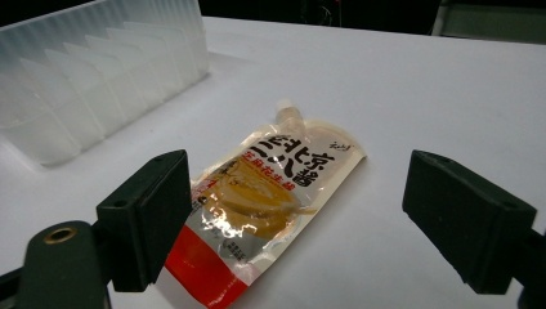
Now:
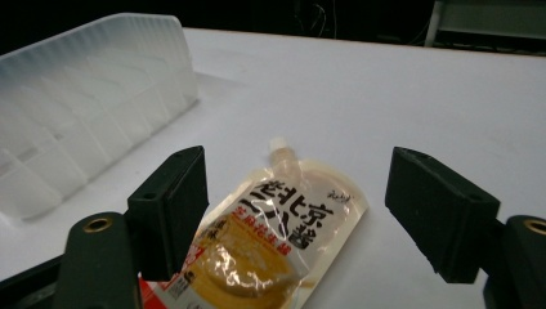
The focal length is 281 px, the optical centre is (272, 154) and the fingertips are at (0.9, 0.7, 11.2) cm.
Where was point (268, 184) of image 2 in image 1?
[275, 137]
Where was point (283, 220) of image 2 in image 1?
[288, 165]
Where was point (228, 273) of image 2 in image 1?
[238, 199]
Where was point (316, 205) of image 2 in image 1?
[318, 154]
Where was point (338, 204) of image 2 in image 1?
[339, 152]
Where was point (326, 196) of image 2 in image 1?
[328, 146]
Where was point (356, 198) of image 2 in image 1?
[355, 147]
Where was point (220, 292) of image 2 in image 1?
[231, 212]
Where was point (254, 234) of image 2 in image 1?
[261, 173]
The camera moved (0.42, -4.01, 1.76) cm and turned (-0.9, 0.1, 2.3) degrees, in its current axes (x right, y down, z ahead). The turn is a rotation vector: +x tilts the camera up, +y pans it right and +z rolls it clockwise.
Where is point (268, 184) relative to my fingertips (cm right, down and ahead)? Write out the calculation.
Same point in image 1: (275, 137)
Lens distortion: small
Corrected for the turn = (275, 137) rotated by (0.9, -0.1, -2.3) degrees = (274, 132)
Shift in y = 132 - 184 = -52 px
Pixels from centre = 132 - 154 = -22 px
Depth = (focal length * move down - pixels from centre * move ahead) / shift = (281 * (-4.01) - (-22) * 1.76) / (-52) = (-1126.81 - (-38.72)) / (-52) = -1088.09 / (-52) = 20.9 cm
Right of the camera = (x - centre x) * depth / focal length = (268 - 272) * 20.9 / 281 = -0.3 cm
Down from the camera = (y - centre y) * depth / focal length = (184 - 154) * 20.9 / 281 = 2.2 cm
Offset = (right, down, depth) - fingertips = (-0.3, 2.2, 20.9) - (0.9, 0.7, 11.2) = (-1.2, 1.5, 9.7) cm
Would closing now pinch that exact spot? no
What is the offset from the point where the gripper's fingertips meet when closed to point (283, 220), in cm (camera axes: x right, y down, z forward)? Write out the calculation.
Same point in image 1: (288, 165)
Lens distortion: small
Corrected for the turn = (288, 165) rotated by (0.9, -0.1, -2.3) degrees = (288, 160)
Shift in y = 160 - 220 = -60 px
Pixels from centre = 160 - 154 = 6 px
Depth = (focal length * move down - pixels from centre * move ahead) / shift = (281 * (-4.01) - 6 * 1.76) / (-60) = (-1126.81 - 10.56) / (-60) = -1137.37 / (-60) = 19.0 cm
Right of the camera = (x - centre x) * depth / focal length = (283 - 272) * 19.0 / 281 = 0.7 cm
Down from the camera = (y - centre y) * depth / focal length = (220 - 154) * 19.0 / 281 = 4.5 cm
Offset = (right, down, depth) - fingertips = (0.7, 4.5, 19.0) - (0.9, 0.7, 11.2) = (-0.2, 3.8, 7.8) cm
Would closing now pinch that exact spot? no
